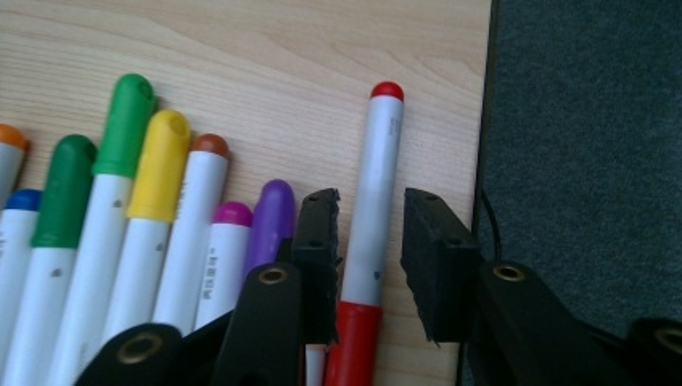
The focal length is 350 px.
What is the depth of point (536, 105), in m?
0.856
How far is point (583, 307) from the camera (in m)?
0.737
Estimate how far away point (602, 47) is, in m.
0.890
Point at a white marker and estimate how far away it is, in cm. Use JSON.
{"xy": [166, 140], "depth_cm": 14.0}
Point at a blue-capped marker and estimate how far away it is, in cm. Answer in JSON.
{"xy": [20, 213], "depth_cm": 13.5}
